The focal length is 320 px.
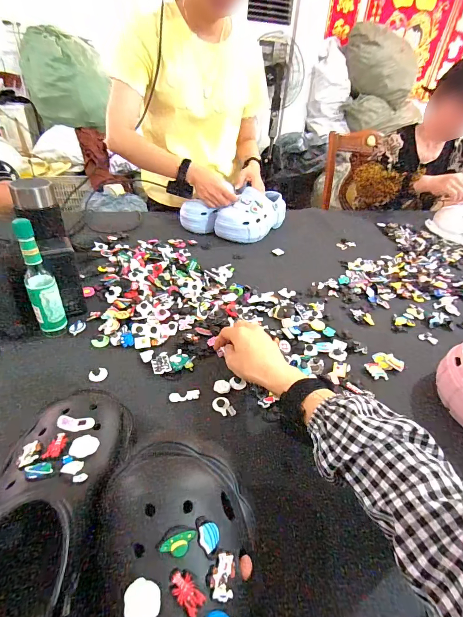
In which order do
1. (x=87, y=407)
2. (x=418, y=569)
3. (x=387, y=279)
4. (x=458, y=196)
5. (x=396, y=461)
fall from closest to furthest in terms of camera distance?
(x=418, y=569) → (x=396, y=461) → (x=87, y=407) → (x=387, y=279) → (x=458, y=196)

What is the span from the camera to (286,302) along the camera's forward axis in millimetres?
647

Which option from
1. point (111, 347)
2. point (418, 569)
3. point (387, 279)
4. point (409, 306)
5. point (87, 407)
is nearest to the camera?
point (418, 569)

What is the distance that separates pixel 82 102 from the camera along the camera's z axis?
2.164 metres

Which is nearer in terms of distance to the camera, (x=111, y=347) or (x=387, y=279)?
(x=111, y=347)

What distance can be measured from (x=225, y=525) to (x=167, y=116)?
92.0cm

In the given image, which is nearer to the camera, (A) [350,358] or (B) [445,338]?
(A) [350,358]

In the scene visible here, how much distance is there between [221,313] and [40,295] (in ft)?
0.943

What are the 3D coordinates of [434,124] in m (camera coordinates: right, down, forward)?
(0.724, -0.656, 1.137)

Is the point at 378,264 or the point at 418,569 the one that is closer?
the point at 418,569

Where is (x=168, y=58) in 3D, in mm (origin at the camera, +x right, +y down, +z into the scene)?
(-153, -609, 777)

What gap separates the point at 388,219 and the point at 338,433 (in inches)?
38.53

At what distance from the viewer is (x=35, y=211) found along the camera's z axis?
0.504 meters

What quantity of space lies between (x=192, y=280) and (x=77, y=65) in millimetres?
2349

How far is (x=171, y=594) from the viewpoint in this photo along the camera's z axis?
0.209m

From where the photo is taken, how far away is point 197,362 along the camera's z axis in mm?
494

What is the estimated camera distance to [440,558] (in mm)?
218

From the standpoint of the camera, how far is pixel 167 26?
75.9 centimetres

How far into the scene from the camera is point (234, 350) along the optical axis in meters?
0.434

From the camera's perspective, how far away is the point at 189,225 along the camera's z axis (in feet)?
2.827

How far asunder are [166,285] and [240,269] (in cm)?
18.4

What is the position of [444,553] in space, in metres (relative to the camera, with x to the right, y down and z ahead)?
(0.146, 0.167, 0.218)

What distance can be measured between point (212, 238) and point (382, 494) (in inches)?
27.83
